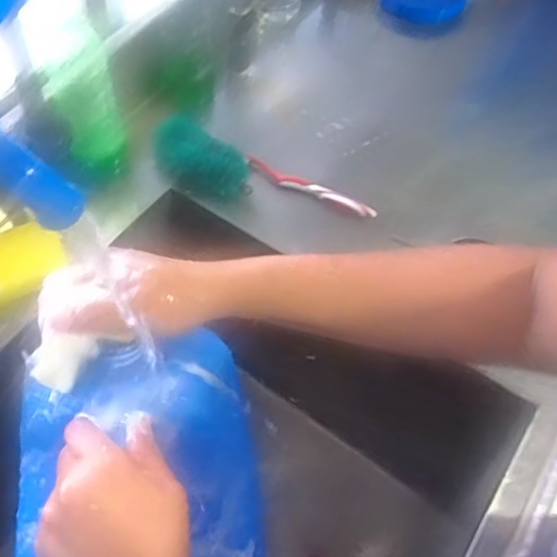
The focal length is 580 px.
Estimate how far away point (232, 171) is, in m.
0.612
